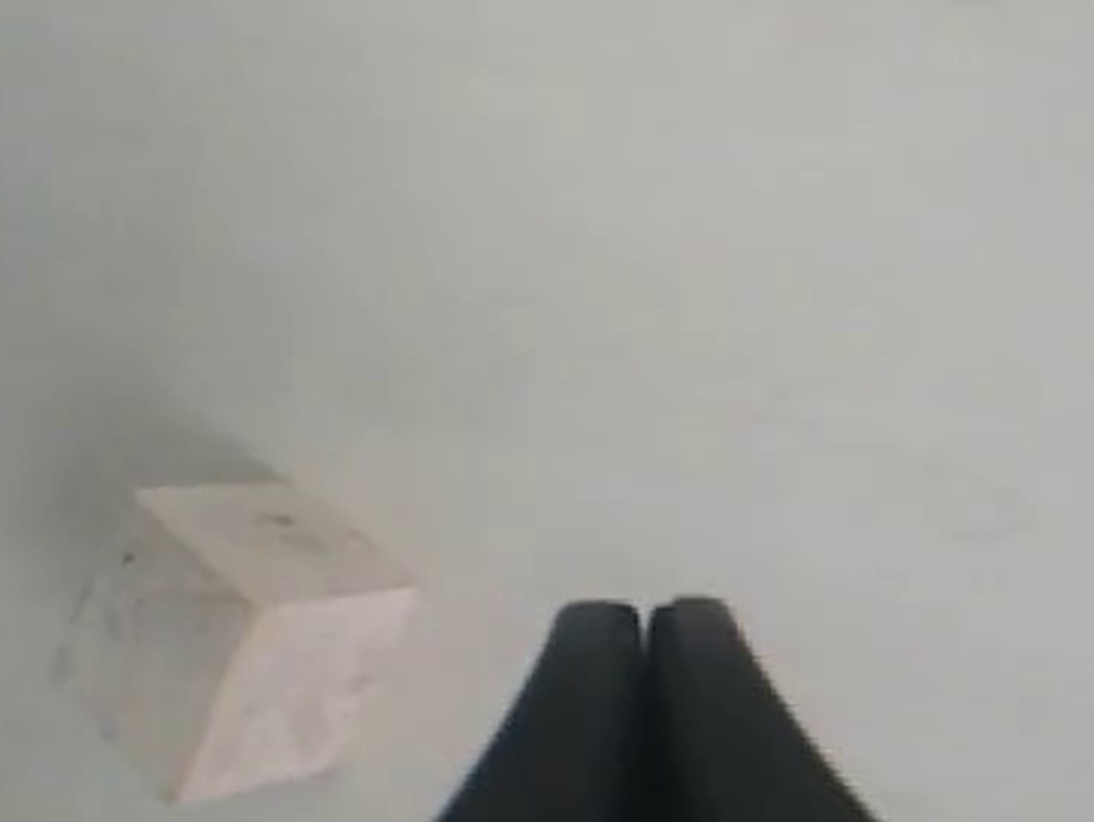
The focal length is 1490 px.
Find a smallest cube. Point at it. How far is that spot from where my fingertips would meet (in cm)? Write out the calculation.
Where the fingertips would meet: pixel (646, 716), depth ≈ 12.0 cm
Smallest cube: pixel (225, 651), depth ≈ 24.2 cm
Forward = object depth - fingertip depth = 24.2 - 12.0 = 12.2 cm
Right of the fingertips ≈ -6.7 cm
Down from the fingertips ≈ 2.4 cm
Total distance = √(forward² + right² + down²) = √(12.2² + (-6.7)² + 2.4²) = 14.1 cm
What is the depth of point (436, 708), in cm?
26.7
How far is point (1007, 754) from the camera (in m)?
0.207
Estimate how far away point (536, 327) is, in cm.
26.2
